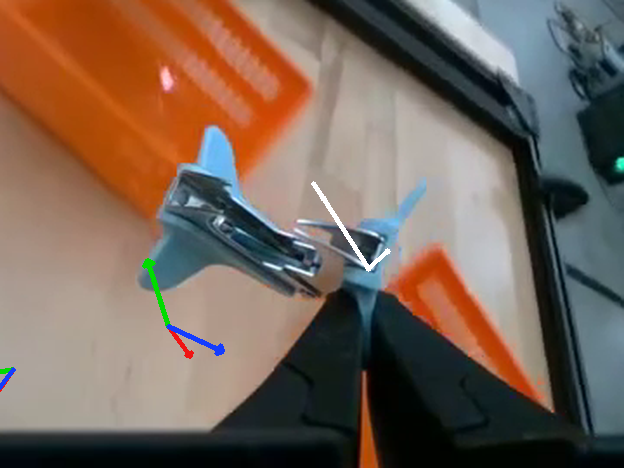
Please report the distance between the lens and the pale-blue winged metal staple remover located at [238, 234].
11.4 cm.

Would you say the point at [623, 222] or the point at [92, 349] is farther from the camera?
The point at [623, 222].

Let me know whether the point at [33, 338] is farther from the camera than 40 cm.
Nope.

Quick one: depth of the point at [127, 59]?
31.3 cm.

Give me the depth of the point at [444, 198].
45.9 cm.

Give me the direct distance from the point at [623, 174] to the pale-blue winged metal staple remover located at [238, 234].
349.0 cm.

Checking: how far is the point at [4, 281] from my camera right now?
22.8 cm.

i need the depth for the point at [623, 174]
311.5 cm.

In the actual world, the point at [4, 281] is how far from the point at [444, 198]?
33.1 cm.

